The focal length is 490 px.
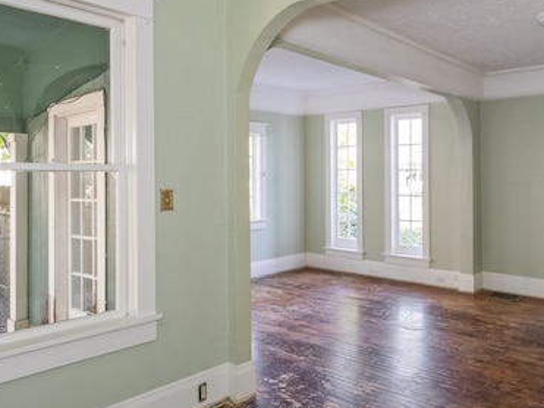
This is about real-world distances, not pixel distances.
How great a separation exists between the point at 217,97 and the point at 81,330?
1.54 m

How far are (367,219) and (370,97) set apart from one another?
1.75 metres

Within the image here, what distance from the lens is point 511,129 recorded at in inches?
226

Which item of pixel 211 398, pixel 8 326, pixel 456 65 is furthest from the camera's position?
pixel 456 65

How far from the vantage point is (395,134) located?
670cm

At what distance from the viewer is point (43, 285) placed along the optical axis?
2620 mm

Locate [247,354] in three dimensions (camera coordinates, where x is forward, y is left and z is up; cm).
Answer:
(327, 15, -98)

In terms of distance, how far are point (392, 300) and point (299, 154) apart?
9.63 feet

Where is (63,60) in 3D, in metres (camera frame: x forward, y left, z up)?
(2.65, 1.08, 0.75)

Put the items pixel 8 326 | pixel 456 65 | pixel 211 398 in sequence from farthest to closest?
pixel 456 65
pixel 211 398
pixel 8 326

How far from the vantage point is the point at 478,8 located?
3533mm

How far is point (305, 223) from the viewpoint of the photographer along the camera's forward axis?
785cm

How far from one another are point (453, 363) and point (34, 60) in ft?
11.3

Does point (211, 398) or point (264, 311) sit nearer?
point (211, 398)

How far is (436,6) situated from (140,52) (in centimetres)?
221

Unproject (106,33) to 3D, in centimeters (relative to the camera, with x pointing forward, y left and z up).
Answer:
(275, 89, 94)

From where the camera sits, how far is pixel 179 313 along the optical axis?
118 inches

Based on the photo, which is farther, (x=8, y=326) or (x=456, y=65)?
(x=456, y=65)

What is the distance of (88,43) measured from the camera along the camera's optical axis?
272cm

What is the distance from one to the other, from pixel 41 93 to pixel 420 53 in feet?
11.5

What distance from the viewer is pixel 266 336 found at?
4.50 meters

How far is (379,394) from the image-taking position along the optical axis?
325 cm

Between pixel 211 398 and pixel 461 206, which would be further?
pixel 461 206
